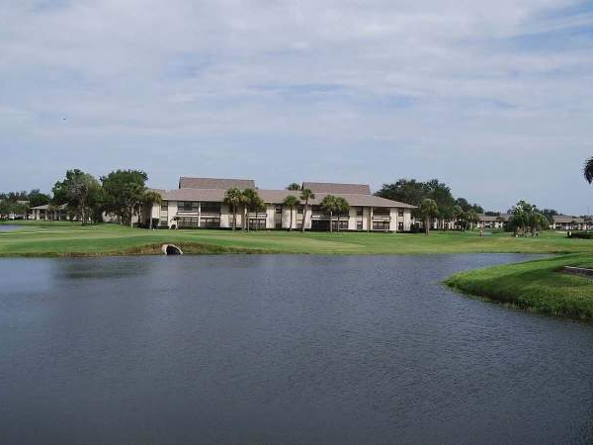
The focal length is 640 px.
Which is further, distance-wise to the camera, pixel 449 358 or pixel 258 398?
pixel 449 358

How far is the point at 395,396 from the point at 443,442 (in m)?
3.71

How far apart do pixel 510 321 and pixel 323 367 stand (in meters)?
14.6

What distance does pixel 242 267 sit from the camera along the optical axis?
6312 cm

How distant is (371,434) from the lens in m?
17.4

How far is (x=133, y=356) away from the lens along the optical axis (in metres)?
24.9

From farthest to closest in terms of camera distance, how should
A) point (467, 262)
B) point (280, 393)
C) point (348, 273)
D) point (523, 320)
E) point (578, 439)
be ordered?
1. point (467, 262)
2. point (348, 273)
3. point (523, 320)
4. point (280, 393)
5. point (578, 439)

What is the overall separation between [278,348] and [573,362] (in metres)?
11.6

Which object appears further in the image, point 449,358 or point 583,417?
point 449,358

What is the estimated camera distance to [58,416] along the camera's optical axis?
1800cm

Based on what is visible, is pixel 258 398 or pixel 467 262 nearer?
pixel 258 398

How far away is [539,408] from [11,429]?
50.1 feet

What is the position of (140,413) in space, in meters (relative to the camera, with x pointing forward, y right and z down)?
(18.37, -4.49, 5.51)

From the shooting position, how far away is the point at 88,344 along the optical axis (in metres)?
26.9

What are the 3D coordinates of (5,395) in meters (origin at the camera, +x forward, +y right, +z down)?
(19.77, -9.13, 5.41)

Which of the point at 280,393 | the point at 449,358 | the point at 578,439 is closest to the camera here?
the point at 578,439

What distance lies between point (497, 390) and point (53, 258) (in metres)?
57.5

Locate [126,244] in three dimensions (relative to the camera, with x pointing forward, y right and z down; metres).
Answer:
(78.26, -20.97, 2.74)

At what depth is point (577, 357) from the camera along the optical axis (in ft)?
86.7

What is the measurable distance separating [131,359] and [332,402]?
871 centimetres

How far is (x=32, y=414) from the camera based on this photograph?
1808 cm

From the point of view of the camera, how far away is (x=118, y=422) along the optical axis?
17.6 m

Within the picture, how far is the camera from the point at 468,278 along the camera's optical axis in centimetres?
5115
